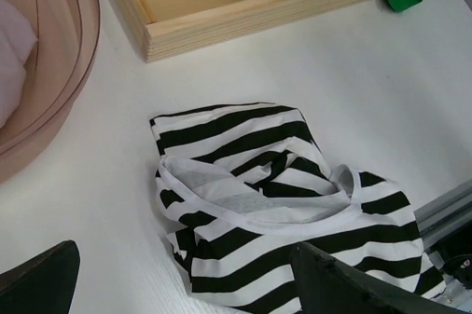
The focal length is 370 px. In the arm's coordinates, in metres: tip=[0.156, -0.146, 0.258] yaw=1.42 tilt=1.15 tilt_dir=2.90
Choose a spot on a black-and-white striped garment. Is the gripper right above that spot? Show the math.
Black-and-white striped garment: at (250, 186)
Going straight down, the gripper lands at: (141, 286)
Offset right in the image ≈ 0.112 m
Offset up in the image ≈ 0.108 m
Image right, in the arm's axes = (cos(yaw), sin(yaw)) = (cos(1.42), sin(1.42)) = (0.150, 0.989)
Image up, in the arm's axes = (-sin(yaw), cos(yaw)) = (-0.989, 0.150)
Move = offset right * image right + offset up * image up = 0.112 * (0.150, 0.989) + 0.108 * (-0.989, 0.150) = (-0.090, 0.127) m
Target = tip + move = (0.156, -0.146) + (-0.090, 0.127) = (0.066, -0.019) m
Distance to move = sqrt((-0.090)^2 + 0.127^2) = 0.156 m
Lined up (within 0.02 m)? 0.156 >= 0.02, so no
